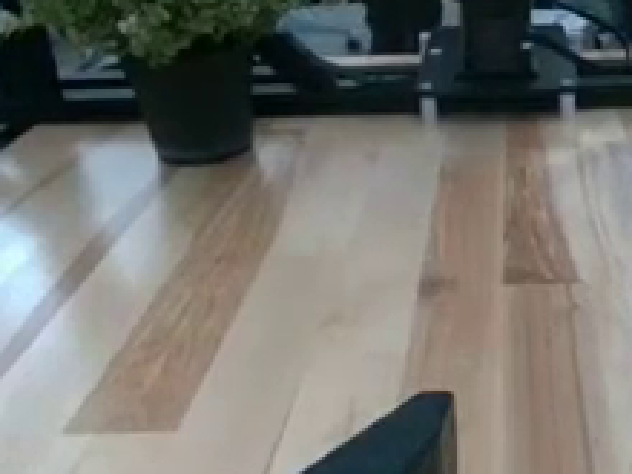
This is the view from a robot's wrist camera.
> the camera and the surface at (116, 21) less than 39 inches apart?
Yes.
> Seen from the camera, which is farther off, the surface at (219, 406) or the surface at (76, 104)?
The surface at (76, 104).
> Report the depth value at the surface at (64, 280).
Approximately 21.3 inches.
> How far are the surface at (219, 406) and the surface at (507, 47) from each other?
Approximately 16.6 inches.
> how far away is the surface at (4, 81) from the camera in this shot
Approximately 31.5 inches.
